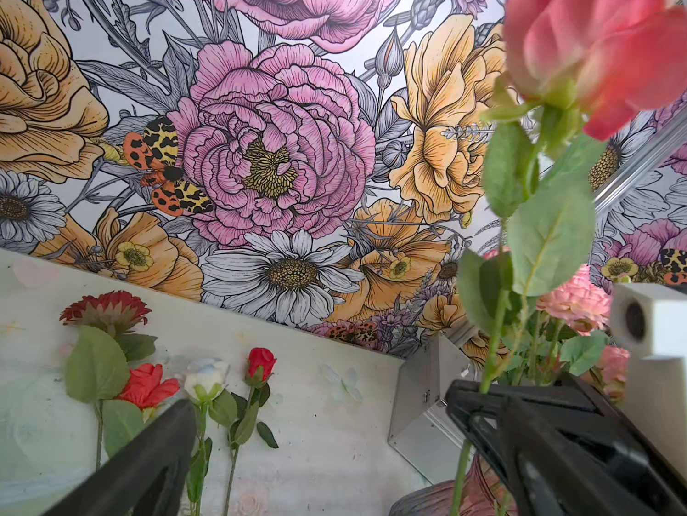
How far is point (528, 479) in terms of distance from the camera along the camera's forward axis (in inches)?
3.34

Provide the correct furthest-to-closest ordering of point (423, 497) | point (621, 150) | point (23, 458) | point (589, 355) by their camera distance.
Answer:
1. point (621, 150)
2. point (423, 497)
3. point (23, 458)
4. point (589, 355)

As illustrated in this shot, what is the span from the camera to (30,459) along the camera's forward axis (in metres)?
0.36

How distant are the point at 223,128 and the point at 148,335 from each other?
1.098 ft

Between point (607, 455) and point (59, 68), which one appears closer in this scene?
point (607, 455)

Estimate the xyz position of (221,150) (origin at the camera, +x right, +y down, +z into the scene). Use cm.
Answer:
(-19.1, -15.9, 48.3)

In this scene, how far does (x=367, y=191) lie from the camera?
596 mm

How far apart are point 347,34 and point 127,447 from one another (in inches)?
19.46

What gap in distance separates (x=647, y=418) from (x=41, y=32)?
2.102ft

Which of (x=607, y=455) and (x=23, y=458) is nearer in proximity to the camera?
(x=607, y=455)

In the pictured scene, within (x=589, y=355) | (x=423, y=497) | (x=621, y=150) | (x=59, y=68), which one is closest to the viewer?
(x=589, y=355)

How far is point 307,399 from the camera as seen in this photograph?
635 millimetres

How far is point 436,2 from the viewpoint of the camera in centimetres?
43.3

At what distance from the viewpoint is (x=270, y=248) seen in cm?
61.9

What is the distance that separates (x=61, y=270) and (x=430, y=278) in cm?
73.7

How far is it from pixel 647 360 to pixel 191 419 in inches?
8.81

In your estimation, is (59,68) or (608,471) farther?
(59,68)

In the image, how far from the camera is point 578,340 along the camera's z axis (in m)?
0.30

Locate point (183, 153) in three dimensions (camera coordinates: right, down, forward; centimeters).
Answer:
(-24.5, -15.1, 47.2)

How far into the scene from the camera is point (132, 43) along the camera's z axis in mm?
378

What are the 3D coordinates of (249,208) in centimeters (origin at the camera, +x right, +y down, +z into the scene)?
(-16.8, -8.5, 55.3)

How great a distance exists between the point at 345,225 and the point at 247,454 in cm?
40.0

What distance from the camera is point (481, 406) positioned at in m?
0.19
